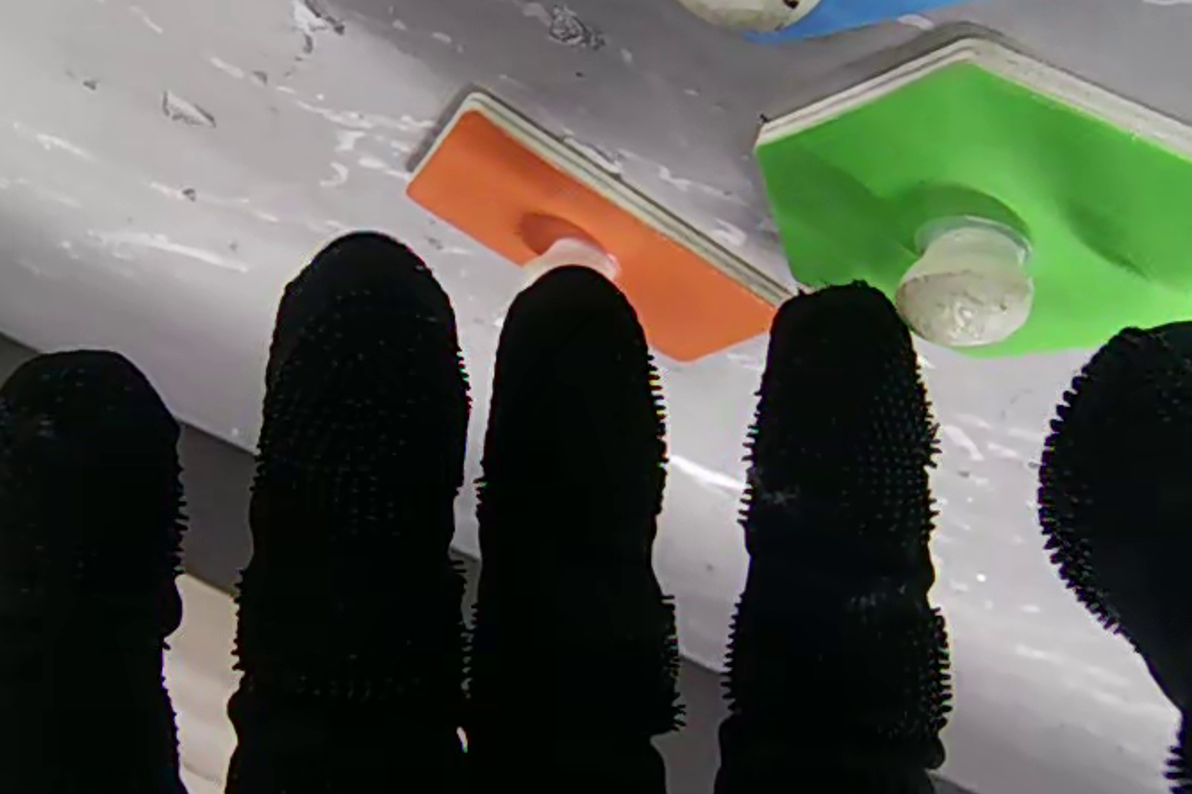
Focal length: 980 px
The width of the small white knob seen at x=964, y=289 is 0.5 inches.
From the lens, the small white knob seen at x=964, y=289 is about 4.0 inches away.
